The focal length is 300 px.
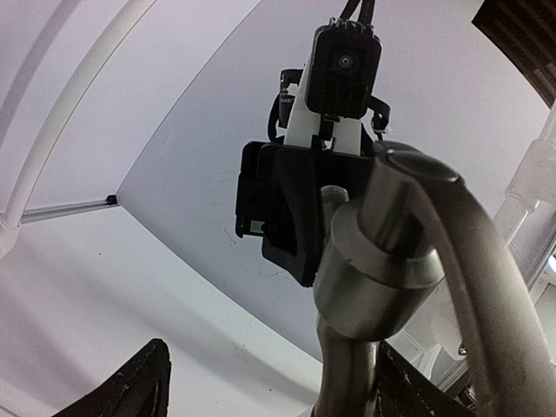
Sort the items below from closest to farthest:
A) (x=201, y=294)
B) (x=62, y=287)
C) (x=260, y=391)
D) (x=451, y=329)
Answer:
1. (x=451, y=329)
2. (x=62, y=287)
3. (x=260, y=391)
4. (x=201, y=294)

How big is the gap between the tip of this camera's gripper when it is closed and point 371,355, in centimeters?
3.6

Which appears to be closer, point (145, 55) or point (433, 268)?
point (433, 268)

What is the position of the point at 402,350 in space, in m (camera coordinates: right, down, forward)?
(0.101, 0.113, 0.193)

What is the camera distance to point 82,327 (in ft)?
1.00

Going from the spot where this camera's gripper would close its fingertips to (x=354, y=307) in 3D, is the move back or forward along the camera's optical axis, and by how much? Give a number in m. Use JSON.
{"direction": "back", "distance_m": 0.027}

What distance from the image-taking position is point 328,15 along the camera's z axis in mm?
612

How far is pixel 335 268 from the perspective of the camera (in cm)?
6.8

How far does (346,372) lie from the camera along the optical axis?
0.07 metres

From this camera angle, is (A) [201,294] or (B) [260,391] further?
(A) [201,294]

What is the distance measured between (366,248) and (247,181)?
0.405ft

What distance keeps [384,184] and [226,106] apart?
2.123 feet

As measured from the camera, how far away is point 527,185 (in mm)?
179

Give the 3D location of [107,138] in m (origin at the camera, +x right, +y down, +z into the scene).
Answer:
(-0.327, -0.130, 0.521)

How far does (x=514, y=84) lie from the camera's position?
56.6 cm

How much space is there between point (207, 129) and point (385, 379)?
657 millimetres

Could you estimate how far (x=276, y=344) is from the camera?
60.7 cm

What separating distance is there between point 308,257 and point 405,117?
61.7cm

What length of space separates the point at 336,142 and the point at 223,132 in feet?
1.67

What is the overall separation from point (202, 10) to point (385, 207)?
0.60 m

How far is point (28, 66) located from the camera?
0.834ft

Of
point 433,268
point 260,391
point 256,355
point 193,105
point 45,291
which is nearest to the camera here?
point 433,268

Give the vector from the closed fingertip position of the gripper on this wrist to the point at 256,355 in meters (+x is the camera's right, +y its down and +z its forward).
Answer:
(-0.028, 0.241, 0.425)

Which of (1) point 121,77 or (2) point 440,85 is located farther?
(2) point 440,85

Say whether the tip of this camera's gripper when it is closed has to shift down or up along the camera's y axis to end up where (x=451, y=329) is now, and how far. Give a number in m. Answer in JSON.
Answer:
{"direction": "down", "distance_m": 0.037}

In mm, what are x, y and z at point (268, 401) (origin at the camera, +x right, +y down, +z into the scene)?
(-3, 328, 415)

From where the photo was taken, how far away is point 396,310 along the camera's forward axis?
65mm
